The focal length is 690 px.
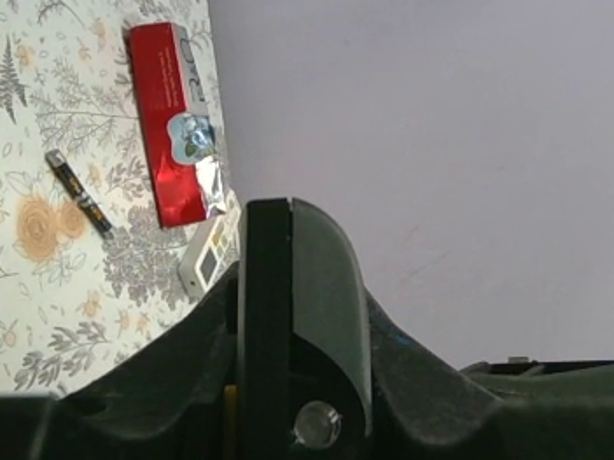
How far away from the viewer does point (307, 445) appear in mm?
80

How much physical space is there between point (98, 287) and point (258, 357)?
1.518 ft

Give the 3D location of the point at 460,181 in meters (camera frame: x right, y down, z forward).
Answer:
(0.178, -0.057, 0.796)

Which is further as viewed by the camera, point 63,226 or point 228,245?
point 228,245

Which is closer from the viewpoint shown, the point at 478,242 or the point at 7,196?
the point at 7,196

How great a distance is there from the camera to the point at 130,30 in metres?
0.60

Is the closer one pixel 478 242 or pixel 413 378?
pixel 413 378

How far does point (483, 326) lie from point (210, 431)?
2.501ft

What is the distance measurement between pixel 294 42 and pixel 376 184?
0.671ft

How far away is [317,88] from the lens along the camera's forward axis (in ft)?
2.75

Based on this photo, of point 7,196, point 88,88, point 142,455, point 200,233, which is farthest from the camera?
point 200,233

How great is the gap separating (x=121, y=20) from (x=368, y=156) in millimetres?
338

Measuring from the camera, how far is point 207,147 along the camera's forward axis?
63.9 centimetres

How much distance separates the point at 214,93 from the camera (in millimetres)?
802

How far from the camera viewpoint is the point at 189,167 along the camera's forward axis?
62.6 centimetres

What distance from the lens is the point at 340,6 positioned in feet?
2.72

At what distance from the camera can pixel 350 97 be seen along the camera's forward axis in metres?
0.83

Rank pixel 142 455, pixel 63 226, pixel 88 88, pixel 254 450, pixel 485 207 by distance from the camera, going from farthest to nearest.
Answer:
pixel 485 207, pixel 88 88, pixel 63 226, pixel 254 450, pixel 142 455

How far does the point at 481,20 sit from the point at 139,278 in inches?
19.41

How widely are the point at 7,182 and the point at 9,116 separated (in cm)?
4.6

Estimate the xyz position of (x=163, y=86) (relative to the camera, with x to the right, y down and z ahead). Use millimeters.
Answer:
(-129, -129, 609)

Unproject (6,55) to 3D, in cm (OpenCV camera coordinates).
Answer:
(-20.0, -11.6, 44.7)

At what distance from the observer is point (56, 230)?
478 millimetres
